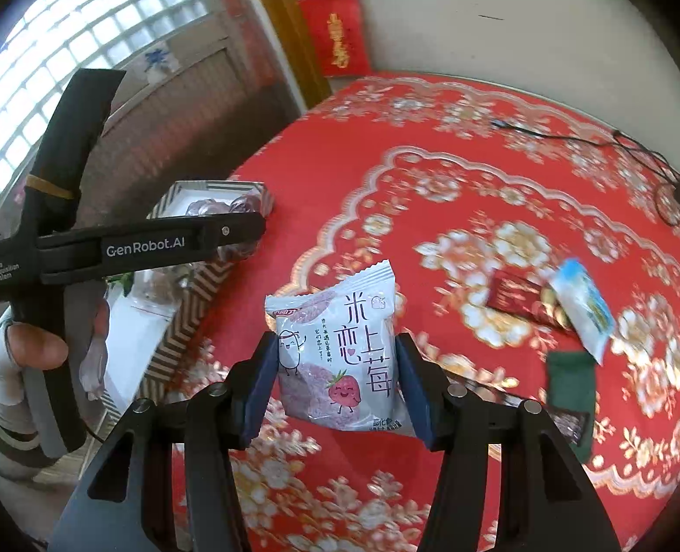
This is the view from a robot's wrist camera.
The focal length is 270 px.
When you look at this photo, can you tell me which of the two, the spot at (292, 412) or the spot at (177, 319), is positioned farther away from the camera that took it?
The spot at (177, 319)
Which sits further from the lens, the spot at (245, 185) or the spot at (352, 452)?
The spot at (245, 185)
Please tell me the depth of the spot at (395, 501) as seen from the camera. In inches, please.
About 5.3 inches
Compute the depth of the spot at (519, 286) in camera coordinates. In inches, please.
About 7.1 inches
Depth of the spot at (111, 222) from the viewer? In inches, please.
About 15.1 inches
What distance is there between the spot at (111, 222) and the spot at (395, 501)? In inches, please.
About 24.2 inches
